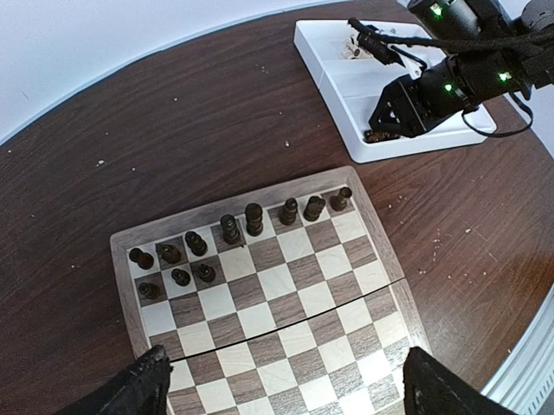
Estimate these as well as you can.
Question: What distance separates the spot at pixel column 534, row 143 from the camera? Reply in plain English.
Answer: About 17.4 in from the camera.

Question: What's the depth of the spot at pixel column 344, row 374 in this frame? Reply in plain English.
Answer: The spot at pixel column 344, row 374 sits about 9.8 in away.

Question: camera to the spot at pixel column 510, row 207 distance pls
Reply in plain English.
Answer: That's 14.6 in.

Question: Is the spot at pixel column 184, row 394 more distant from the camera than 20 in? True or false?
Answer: false

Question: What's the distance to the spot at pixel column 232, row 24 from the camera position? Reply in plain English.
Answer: 18.1 in from the camera.

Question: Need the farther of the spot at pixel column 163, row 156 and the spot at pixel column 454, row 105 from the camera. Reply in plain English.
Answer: It would be the spot at pixel column 163, row 156.

